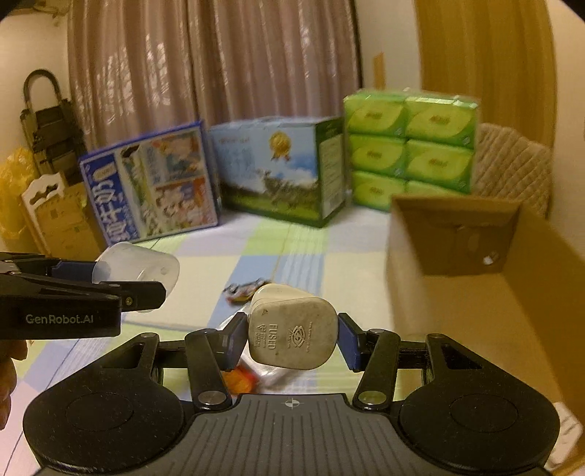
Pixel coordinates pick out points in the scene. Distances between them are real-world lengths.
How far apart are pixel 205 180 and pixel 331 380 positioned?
43.0cm

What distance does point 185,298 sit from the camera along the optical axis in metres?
0.39

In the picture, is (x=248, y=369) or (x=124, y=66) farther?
(x=124, y=66)

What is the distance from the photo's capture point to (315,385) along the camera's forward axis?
0.26 m

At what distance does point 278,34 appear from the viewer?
1068 mm

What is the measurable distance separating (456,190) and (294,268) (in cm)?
32.2

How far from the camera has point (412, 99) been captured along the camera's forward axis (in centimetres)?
39.5

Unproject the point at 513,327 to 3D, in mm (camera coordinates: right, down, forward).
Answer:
(292, 98, 261)

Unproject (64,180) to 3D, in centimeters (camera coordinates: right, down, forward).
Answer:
(-131.3, -42.0, 113.0)

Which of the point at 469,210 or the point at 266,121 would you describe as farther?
the point at 266,121

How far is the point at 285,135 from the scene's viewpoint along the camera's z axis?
17.82 inches

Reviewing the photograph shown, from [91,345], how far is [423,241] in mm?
504

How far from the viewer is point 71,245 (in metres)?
0.97

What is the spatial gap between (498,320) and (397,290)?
0.17m

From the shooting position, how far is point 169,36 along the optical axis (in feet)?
3.44

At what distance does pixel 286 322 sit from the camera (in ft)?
0.40

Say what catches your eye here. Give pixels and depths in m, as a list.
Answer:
- checked bedspread [285, 241]: 0.497 m
- quilted headboard [512, 164]: 0.518 m

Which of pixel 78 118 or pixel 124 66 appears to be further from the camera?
pixel 78 118
